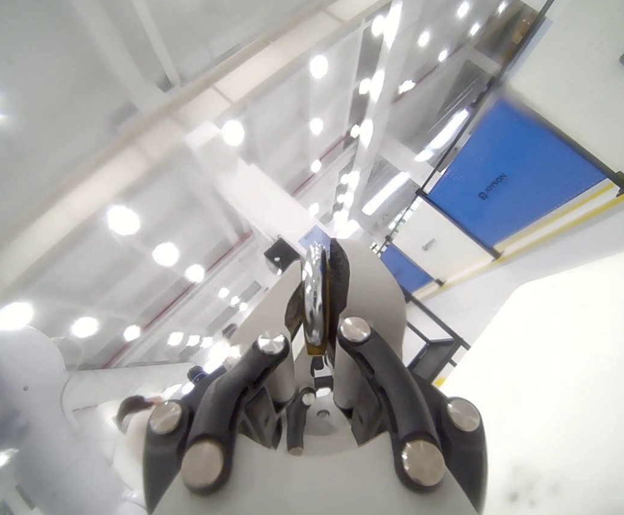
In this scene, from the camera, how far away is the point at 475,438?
0.212ft

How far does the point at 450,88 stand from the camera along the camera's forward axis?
547.4cm

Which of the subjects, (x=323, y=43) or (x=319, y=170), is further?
(x=319, y=170)

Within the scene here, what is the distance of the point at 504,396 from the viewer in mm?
401

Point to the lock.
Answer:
[314,299]

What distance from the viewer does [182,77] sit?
2.737 m

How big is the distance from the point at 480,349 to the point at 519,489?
1.155 ft

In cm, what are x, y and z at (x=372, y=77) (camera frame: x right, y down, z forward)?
(95.4, -283.6, 455.4)

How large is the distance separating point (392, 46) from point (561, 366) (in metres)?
4.663

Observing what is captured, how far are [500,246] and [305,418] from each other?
3.564m

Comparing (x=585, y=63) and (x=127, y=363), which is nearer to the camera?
(x=585, y=63)

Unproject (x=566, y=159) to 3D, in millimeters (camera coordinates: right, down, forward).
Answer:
(1846, -719, 1977)

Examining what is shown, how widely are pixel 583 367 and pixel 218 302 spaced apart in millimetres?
6058

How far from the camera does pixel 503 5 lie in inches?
176.42

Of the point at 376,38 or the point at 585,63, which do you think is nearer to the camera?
the point at 585,63

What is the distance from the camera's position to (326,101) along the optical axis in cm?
426.6

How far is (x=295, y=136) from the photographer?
4.383m

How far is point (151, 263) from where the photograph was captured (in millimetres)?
4028
